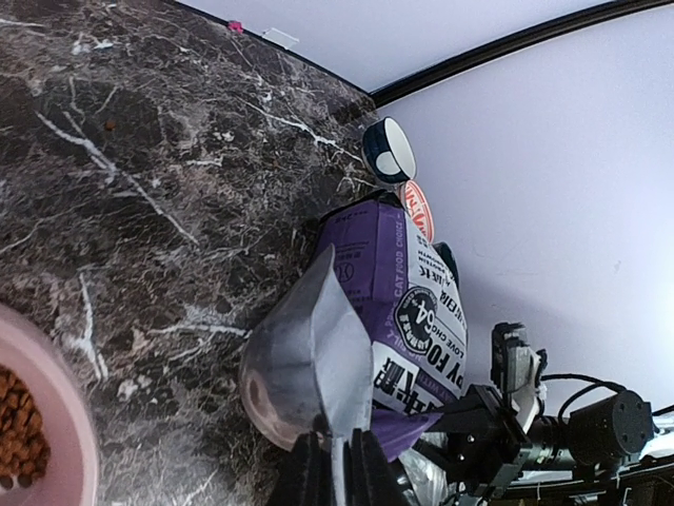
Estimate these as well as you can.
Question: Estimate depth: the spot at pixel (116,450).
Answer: 186 mm

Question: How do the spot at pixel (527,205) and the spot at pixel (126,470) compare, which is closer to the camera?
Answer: The spot at pixel (126,470)

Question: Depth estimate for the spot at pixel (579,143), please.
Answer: 579 mm

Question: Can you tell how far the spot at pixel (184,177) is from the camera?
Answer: 293 mm

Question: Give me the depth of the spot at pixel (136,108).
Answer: 262 mm

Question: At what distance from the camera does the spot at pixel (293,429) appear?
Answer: 95 mm

